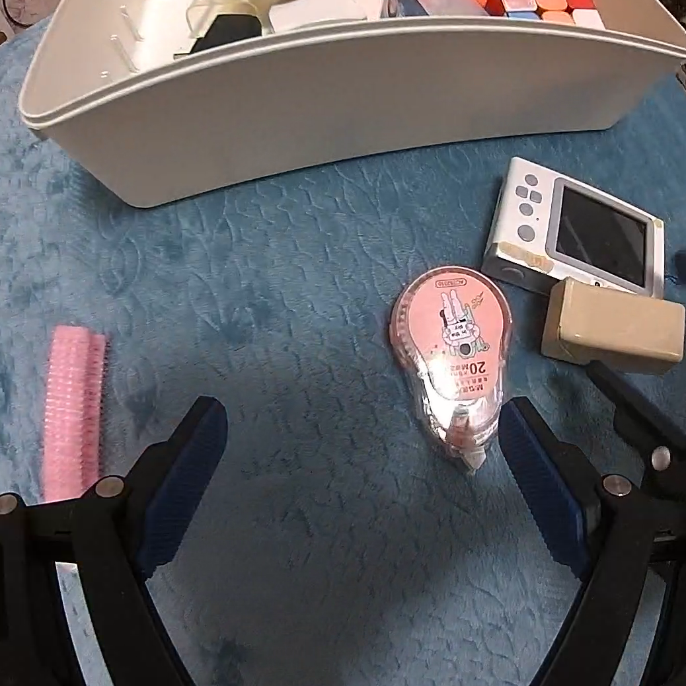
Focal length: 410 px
Input: To pan the camera from the pink hair roller toward the puzzle cube at (546, 2), which way should it turn, left or right?
Output: right
Input: Which side should I shove the pink hair roller from, left or right, so it slides out of the frame across the more distant side edge?
Output: left
